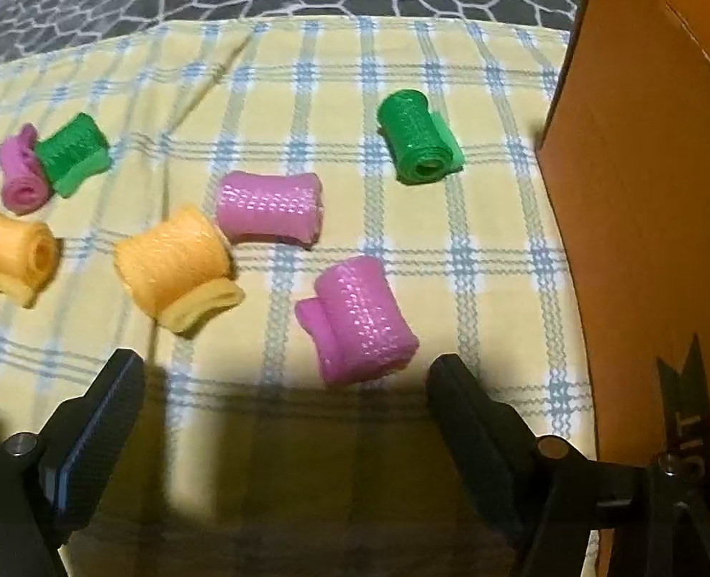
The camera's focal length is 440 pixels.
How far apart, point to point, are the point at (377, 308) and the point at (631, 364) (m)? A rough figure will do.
Approximately 0.07 metres
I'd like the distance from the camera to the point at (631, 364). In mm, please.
Approximately 100 millimetres
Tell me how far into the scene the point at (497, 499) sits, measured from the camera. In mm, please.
Approximately 75 millimetres
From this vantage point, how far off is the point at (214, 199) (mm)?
Approximately 154 millimetres
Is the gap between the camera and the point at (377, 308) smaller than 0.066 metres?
No
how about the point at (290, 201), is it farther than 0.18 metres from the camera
No
